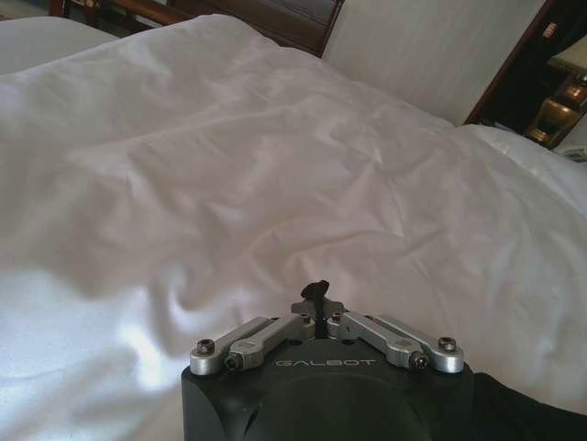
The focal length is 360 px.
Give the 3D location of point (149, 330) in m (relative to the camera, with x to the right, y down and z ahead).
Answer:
(-0.084, 0.061, 0.208)

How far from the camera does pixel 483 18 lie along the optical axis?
9.766ft

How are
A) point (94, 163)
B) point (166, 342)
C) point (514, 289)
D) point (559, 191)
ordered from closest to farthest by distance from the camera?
point (166, 342) → point (94, 163) → point (514, 289) → point (559, 191)

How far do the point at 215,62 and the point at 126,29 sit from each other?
8.008 feet

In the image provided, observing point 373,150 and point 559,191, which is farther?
point 559,191

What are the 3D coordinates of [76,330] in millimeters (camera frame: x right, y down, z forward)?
(-114, 55, 188)

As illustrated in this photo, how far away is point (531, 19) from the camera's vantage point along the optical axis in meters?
2.976

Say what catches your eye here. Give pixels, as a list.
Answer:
- black clothes [319,288]

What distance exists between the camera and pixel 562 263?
59.3 centimetres

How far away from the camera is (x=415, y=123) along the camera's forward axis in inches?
40.30

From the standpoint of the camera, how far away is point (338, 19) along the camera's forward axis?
2973mm

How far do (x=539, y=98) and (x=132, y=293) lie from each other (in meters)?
3.738

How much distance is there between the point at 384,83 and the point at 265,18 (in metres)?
1.249

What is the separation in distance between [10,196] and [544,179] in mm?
1280

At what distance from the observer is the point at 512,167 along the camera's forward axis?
1079mm

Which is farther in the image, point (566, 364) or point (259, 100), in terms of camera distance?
point (259, 100)

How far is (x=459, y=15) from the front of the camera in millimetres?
2964

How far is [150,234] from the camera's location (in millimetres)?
254
